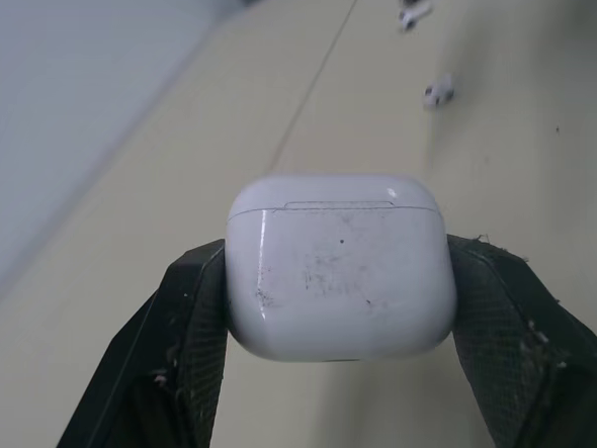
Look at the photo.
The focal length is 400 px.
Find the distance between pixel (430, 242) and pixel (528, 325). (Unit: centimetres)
2.7
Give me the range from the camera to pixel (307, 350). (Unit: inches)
3.1
